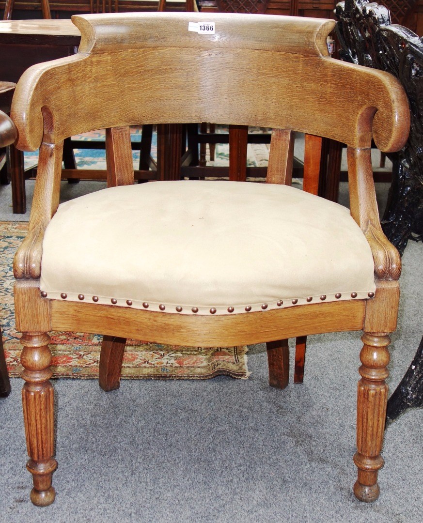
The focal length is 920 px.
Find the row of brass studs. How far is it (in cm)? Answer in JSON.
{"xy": [211, 309], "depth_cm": 135.9}
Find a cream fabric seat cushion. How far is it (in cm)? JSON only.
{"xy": [206, 249], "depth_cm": 135.6}
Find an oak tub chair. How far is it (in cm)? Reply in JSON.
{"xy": [202, 222], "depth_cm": 143.1}
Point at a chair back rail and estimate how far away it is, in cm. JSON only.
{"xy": [207, 82], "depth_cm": 166.4}
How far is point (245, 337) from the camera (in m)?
1.394
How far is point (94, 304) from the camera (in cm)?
139.5
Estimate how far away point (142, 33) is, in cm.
160.2
